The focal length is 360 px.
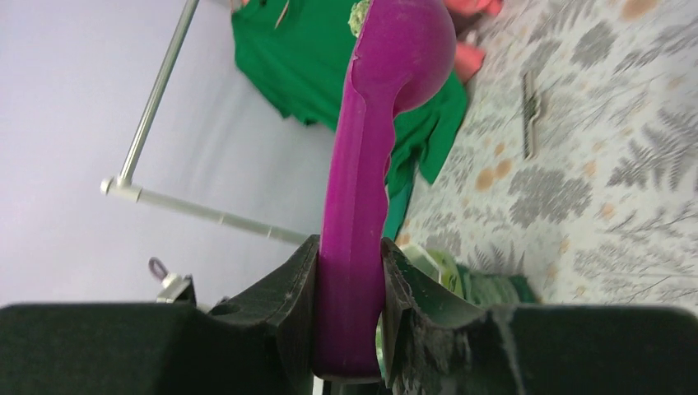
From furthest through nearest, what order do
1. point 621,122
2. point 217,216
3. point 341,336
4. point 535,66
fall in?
point 217,216 → point 535,66 → point 621,122 → point 341,336

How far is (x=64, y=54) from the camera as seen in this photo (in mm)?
729

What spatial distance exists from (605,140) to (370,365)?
16.90 inches

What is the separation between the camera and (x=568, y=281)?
15.91 inches

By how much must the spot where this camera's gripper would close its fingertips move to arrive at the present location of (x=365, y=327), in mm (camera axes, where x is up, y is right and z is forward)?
(-22, 5, -35)

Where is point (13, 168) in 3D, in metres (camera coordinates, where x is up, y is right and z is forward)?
(0.065, -0.663, 0.689)

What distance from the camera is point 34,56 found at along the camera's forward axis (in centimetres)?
71.1

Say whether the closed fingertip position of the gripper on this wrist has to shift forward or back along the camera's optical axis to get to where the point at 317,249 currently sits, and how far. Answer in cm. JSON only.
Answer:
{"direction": "back", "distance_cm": 2.4}

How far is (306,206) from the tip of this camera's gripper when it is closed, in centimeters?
77.3

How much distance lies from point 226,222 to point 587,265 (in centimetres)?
61.2

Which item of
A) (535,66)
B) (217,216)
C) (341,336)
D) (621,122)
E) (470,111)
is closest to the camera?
(341,336)

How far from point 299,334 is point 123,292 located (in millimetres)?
829

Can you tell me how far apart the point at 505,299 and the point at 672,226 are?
173 millimetres

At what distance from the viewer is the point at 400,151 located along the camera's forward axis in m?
0.782

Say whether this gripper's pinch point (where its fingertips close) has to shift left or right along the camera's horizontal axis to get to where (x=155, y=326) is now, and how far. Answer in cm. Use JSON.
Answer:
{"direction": "left", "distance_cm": 1.8}

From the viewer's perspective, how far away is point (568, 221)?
424 millimetres

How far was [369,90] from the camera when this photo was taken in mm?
141

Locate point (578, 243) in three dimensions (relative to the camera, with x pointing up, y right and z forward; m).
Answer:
(-0.049, 0.259, 0.405)

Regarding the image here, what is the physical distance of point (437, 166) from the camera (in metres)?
0.720

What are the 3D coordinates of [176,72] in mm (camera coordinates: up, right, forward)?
(295, -400, 804)

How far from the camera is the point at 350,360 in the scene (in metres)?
0.111

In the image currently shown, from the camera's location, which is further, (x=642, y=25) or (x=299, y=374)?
(x=642, y=25)

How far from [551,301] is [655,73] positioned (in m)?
0.273

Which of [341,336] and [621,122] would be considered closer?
[341,336]

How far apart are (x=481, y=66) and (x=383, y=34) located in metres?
0.610

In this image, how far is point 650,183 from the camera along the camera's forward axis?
1.155 feet

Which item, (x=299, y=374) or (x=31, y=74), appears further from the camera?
(x=31, y=74)
